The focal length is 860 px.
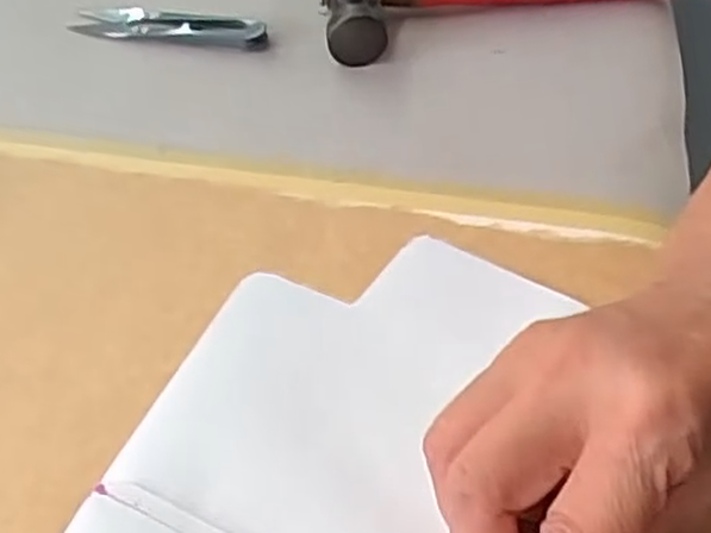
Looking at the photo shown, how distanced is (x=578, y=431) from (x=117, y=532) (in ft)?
0.48

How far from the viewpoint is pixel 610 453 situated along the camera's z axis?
0.23 m

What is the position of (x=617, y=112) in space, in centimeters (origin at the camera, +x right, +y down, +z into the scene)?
(12.0, -7.1, 40.5)

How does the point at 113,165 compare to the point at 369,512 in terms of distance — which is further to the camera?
the point at 113,165

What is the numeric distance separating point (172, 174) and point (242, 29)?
96mm

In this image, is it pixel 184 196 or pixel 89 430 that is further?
pixel 184 196

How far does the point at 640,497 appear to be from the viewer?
22.8 centimetres

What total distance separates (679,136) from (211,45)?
0.738 ft

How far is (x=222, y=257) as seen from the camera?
1.144ft

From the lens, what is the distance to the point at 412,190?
370mm

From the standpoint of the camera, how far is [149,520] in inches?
10.83

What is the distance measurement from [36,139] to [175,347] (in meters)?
0.13

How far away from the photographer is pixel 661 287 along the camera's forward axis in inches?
10.94

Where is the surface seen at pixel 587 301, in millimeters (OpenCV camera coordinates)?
(88, 13, 332)

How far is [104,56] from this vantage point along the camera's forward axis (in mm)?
430

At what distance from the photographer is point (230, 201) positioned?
1.199 feet

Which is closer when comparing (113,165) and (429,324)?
(429,324)

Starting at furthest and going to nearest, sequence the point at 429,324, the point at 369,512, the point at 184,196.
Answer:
the point at 184,196 → the point at 429,324 → the point at 369,512

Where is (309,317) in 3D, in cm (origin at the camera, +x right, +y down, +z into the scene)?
(-1.8, 1.9, 32.9)

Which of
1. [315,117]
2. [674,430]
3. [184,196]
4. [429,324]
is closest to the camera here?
[674,430]

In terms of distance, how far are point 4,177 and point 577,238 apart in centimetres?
24.8

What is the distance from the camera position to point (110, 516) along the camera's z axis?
275mm

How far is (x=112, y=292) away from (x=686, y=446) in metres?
0.22
